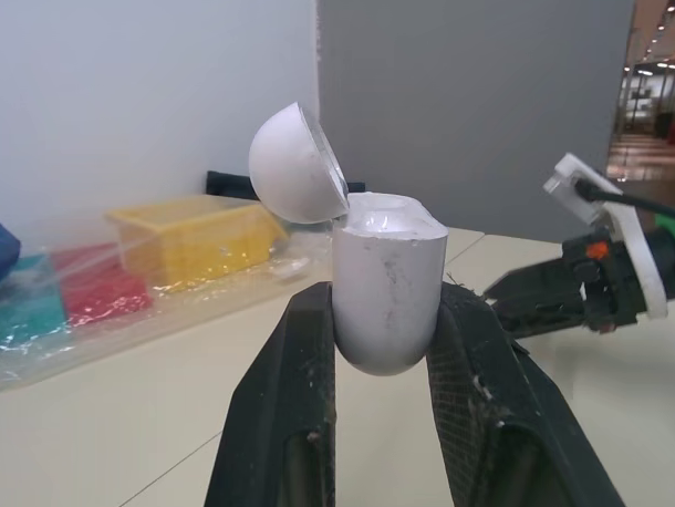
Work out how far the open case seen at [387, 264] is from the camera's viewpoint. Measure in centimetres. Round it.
~7 centimetres
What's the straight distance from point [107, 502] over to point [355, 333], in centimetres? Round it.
~20 centimetres
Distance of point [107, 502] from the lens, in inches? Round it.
~8 inches
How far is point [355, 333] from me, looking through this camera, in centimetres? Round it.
~8 centimetres
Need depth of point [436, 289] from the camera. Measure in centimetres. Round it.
~8 centimetres
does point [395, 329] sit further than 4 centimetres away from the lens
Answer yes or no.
yes
